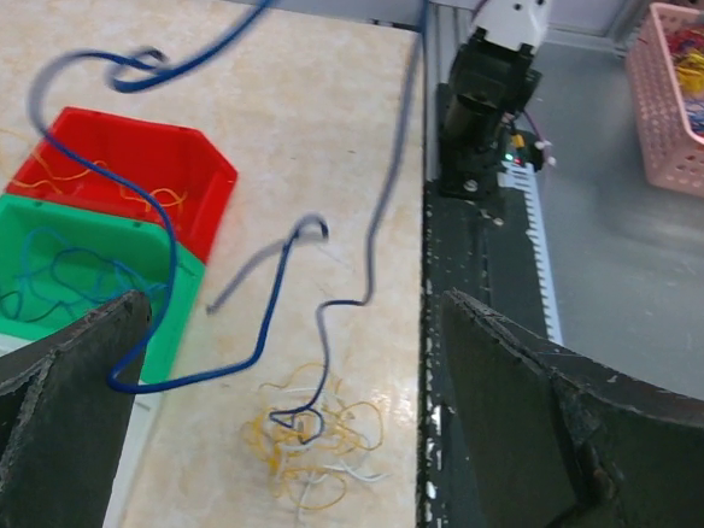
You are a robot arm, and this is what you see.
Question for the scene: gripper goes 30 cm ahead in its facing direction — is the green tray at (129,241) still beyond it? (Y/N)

N

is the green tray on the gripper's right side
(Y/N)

N

